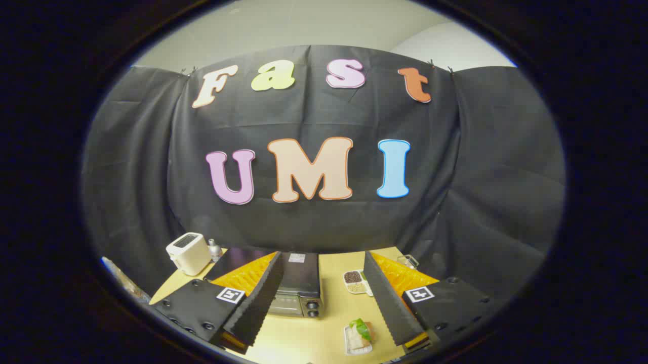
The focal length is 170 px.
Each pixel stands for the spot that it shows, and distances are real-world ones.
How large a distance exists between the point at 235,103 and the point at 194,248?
0.819 m

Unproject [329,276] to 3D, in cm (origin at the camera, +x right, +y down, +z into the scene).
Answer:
(0.4, 43.7, 62.7)

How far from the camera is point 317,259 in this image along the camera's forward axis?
50.9 centimetres

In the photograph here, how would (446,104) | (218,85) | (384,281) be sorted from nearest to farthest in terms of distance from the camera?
(384,281) → (218,85) → (446,104)

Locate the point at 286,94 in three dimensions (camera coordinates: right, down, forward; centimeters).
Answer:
(-19.3, -50.1, 63.5)

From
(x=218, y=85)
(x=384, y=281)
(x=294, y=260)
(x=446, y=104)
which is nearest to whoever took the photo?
(x=384, y=281)

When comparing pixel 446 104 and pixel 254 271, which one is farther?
pixel 446 104

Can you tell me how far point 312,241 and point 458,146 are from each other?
3.437 ft

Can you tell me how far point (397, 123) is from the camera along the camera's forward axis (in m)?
0.690

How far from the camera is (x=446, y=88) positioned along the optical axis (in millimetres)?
630

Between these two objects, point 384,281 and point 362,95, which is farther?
point 362,95

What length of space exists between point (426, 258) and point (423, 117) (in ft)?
3.421

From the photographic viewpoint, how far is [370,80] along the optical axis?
63.0 cm

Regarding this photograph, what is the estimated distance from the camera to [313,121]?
2.195 ft

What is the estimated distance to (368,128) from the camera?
2.265 feet

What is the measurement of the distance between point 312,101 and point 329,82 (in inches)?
5.75

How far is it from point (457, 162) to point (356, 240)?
0.795 metres

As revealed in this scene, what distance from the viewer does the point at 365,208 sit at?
0.776 m

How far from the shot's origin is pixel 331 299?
48.0 cm

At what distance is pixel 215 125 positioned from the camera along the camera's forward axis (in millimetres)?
645

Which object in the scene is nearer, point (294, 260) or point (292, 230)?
point (294, 260)

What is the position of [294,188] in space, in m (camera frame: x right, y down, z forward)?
(-0.150, -0.005, 0.734)

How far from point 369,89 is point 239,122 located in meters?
0.644
